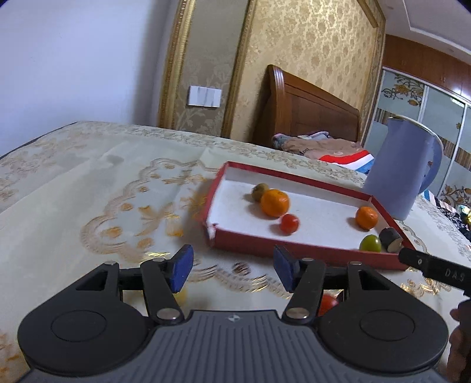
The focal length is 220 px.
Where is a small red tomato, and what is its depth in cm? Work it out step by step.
Pixel: (290, 222)
Edge pixels: (286, 234), (292, 214)
Apparent size = sqrt((292 - 286)**2 + (234 - 214)**2) = 21 px
Physical size ~ 2.7 cm
Depth = focal length * physical size / apparent size = 220 * 2.7 / 21 = 28.3 cm
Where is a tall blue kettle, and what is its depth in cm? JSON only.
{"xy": [394, 181], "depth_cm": 41.4}
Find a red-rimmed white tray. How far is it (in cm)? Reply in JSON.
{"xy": [332, 225], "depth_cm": 33.9}
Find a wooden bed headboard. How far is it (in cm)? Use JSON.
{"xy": [296, 108], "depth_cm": 136.9}
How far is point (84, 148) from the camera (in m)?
0.416
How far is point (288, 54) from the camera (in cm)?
122.4
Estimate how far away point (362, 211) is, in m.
0.347
